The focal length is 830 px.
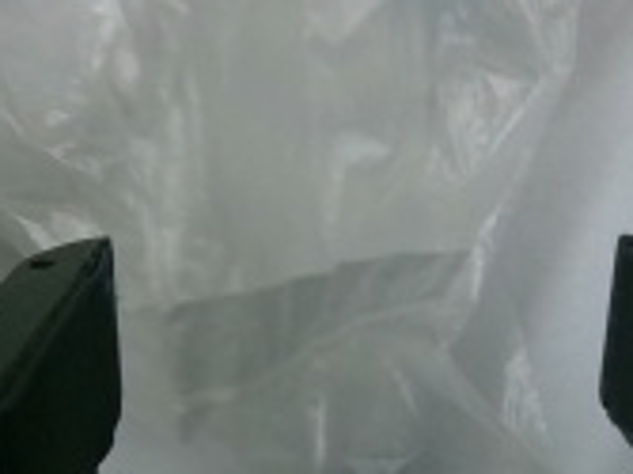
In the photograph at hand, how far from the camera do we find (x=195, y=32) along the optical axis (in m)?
0.164

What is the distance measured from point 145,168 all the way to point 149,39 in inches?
1.10

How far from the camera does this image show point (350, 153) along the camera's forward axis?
0.152 m

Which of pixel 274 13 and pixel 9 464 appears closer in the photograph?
pixel 9 464

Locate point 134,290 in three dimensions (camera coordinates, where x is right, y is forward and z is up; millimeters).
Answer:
(-32, 144, -9)

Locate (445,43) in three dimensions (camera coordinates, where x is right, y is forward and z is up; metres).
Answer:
(0.025, 0.160, 0.038)

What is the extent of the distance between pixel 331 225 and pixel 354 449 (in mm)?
39

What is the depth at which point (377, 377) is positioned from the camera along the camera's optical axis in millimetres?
139

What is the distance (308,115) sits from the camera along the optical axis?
154 mm

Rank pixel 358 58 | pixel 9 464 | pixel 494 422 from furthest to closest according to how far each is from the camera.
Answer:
pixel 358 58
pixel 494 422
pixel 9 464

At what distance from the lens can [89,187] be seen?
15.4cm

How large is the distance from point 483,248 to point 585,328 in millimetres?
22

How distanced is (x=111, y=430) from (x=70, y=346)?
17 mm

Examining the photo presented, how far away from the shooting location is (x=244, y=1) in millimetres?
165

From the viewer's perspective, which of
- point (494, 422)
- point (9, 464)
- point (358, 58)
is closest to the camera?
point (9, 464)

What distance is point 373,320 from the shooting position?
143 mm

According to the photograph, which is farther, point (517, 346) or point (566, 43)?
point (566, 43)

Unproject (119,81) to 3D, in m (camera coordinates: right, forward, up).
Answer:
(-0.039, 0.161, 0.031)

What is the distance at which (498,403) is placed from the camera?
138mm

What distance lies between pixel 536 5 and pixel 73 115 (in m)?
0.094

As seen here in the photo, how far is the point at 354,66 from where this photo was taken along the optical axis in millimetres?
158

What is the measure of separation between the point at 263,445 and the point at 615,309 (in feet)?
0.214
